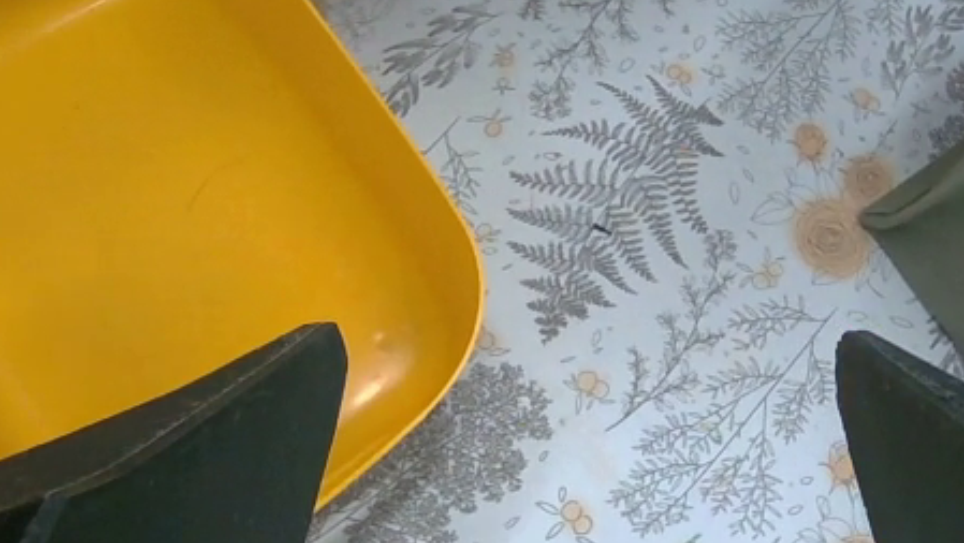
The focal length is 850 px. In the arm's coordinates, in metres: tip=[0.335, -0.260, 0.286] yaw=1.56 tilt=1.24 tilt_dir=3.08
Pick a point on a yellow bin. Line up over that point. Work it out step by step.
Yellow bin: pixel (170, 179)
Where the gripper would land: (504, 476)
Error right in the image ≈ -0.167 m
Error up in the image ≈ 0.133 m
Image right, in the arm's axes = (cos(yaw), sin(yaw)) = (cos(1.56), sin(1.56)) = (0.011, 1.000)
Image up, in the arm's axes = (-sin(yaw), cos(yaw)) = (-1.000, 0.011)
Move = error right × image right + error up × image up = -0.167 × (0.011, 1.000) + 0.133 × (-1.000, 0.011) = (-0.135, -0.166) m
Target = tip + move = (0.335, -0.260) + (-0.135, -0.166) = (0.200, -0.426) m
Distance to move = √((-0.135)² + (-0.166)²) = 0.214 m
Lined up to begin with (within 0.02 m)? 0.214 ≥ 0.02, so no
